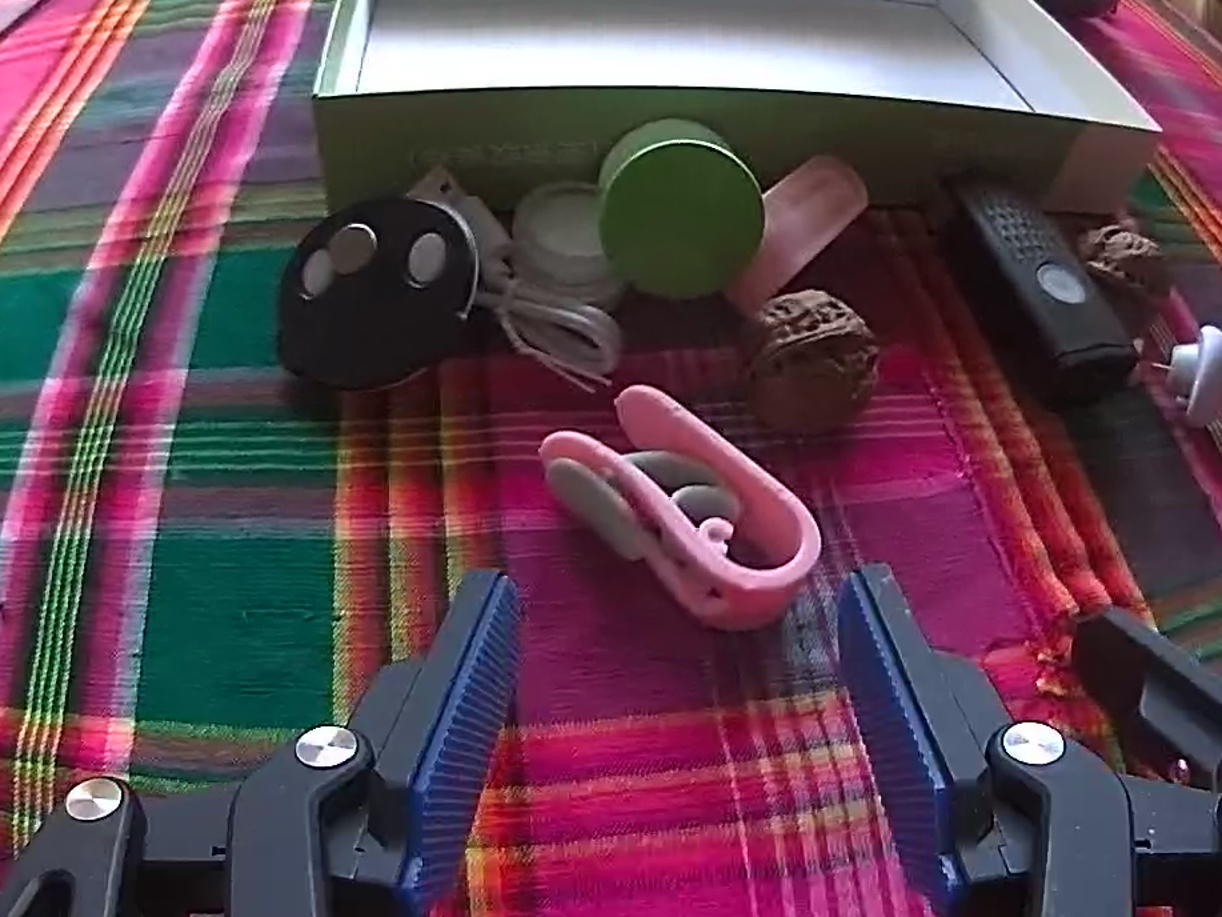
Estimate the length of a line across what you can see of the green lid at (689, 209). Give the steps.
Actual size: about 3.2 cm
Endpoints: (600, 209), (762, 209)
Apparent size = 762 - 600 = 162 px
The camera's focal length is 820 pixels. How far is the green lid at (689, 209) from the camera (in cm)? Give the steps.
Distance = focal length * actual size / apparent size = 820 * 3.2 / 162 = 16.2 cm
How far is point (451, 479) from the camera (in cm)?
14.6
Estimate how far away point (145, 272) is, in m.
0.168
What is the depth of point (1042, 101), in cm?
26.5
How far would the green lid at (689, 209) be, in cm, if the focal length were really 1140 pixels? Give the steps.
Distance = focal length * actual size / apparent size = 1140 * 3.2 / 162 = 22.5 cm
